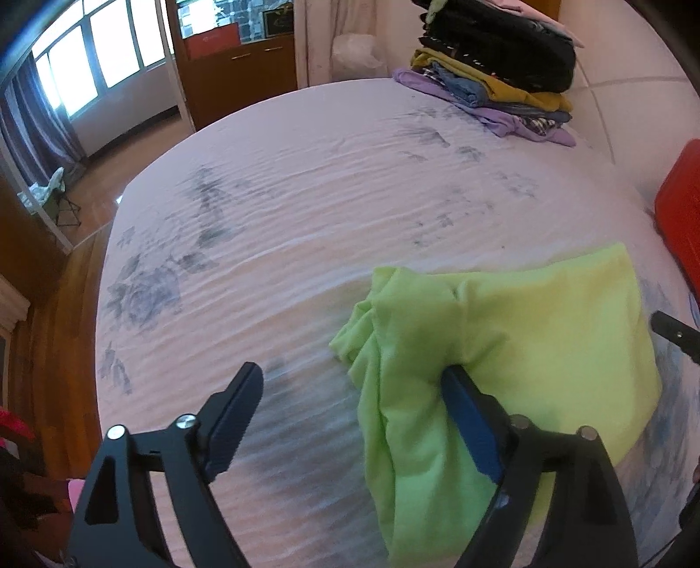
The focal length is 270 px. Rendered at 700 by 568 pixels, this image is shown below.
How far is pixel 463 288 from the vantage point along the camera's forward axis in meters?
0.117

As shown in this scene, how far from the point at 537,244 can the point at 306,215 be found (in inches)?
7.41

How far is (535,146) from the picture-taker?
0.928 feet

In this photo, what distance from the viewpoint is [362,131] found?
10.34 inches

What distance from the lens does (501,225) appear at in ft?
0.618

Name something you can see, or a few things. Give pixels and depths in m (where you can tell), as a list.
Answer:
- brown cabinet (236, 65)
- pale floral bed sheet (284, 218): 0.189 m
- lime-green garment (524, 340): 0.118 m

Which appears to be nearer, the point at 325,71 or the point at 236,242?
the point at 236,242

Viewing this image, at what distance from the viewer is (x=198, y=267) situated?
6.61 inches

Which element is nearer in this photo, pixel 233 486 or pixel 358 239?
pixel 233 486

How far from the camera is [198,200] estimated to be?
20.7 centimetres

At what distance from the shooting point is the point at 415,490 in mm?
93

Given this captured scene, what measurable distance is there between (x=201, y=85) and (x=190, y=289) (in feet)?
5.027

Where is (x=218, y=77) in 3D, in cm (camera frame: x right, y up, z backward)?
(-69.5, 113.4, -96.1)

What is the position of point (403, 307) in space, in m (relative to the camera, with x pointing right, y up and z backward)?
(0.023, -0.007, -0.110)

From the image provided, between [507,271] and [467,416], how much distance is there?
120 mm

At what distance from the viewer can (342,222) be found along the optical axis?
186 mm

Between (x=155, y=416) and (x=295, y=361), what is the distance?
9.6 centimetres

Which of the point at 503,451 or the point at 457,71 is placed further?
the point at 457,71
